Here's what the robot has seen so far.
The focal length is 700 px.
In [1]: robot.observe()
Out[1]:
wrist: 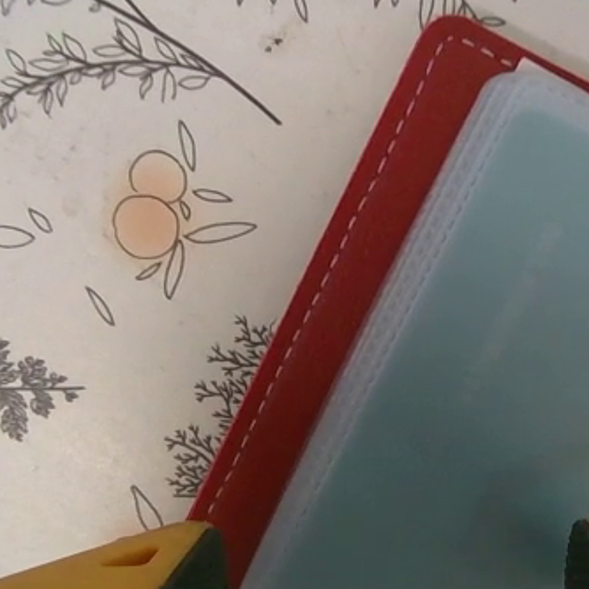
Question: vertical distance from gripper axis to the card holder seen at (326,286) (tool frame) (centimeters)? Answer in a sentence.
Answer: Shift 2.8cm up to line up.

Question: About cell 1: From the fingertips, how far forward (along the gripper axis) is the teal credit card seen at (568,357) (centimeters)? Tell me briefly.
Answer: 1.5cm.

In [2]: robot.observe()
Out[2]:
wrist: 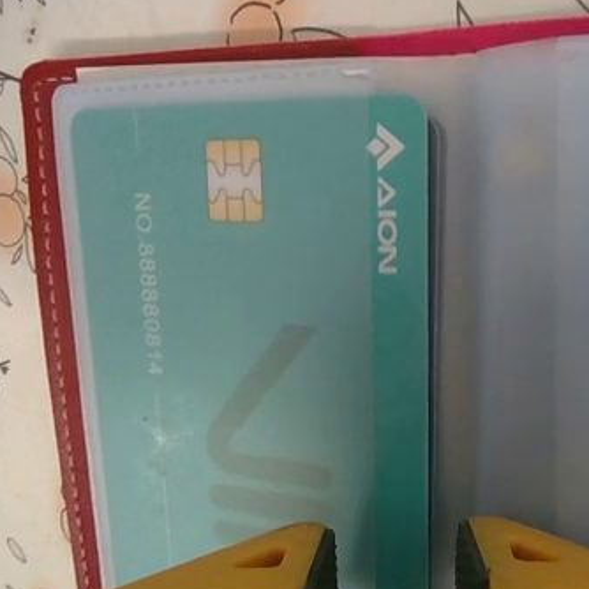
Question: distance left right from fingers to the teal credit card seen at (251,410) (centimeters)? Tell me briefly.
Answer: Approximately 2.1cm left.

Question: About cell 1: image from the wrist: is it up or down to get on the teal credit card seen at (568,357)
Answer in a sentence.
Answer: Nudge it up.

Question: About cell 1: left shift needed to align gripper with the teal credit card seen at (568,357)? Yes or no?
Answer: no

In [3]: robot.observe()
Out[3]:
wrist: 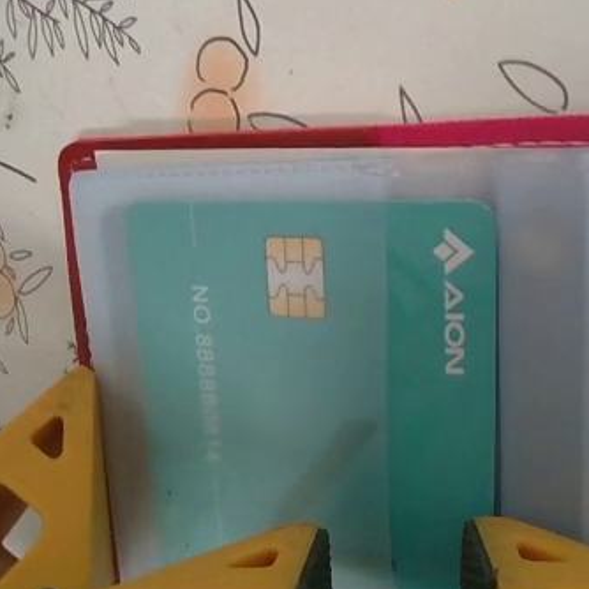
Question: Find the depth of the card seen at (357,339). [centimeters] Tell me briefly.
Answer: About 9.2cm from the camera.

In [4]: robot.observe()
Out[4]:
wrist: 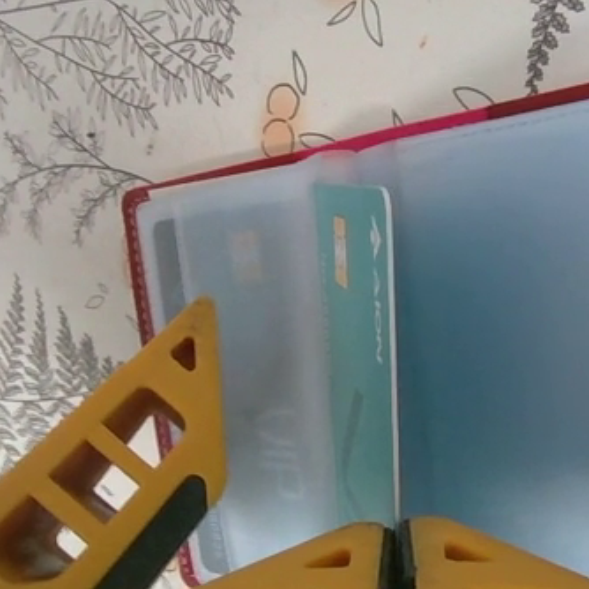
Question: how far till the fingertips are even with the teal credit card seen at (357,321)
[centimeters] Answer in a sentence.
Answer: I'd say 3.6cm.

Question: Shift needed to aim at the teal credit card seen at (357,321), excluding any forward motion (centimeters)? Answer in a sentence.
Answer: Move the gripper 0.7cm left and 1.6cm up.

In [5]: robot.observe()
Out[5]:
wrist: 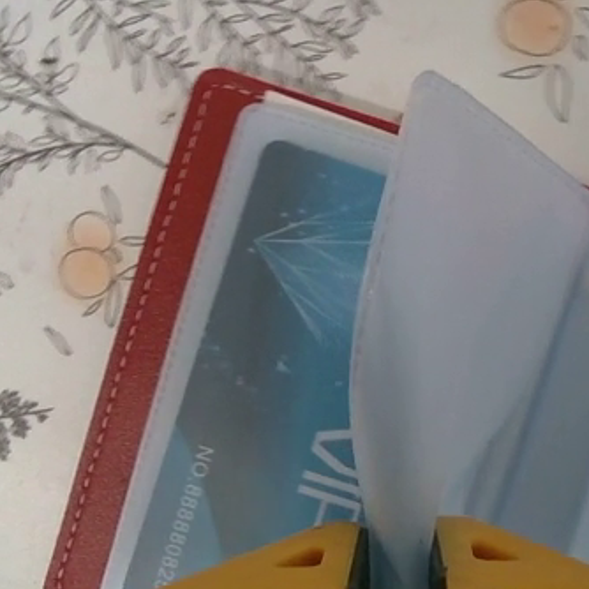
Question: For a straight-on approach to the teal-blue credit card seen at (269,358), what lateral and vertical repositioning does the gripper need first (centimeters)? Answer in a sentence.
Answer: Translate 2.3cm left and 0.8cm up.

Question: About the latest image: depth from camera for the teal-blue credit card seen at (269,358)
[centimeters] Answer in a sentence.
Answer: It's 12.5cm away.

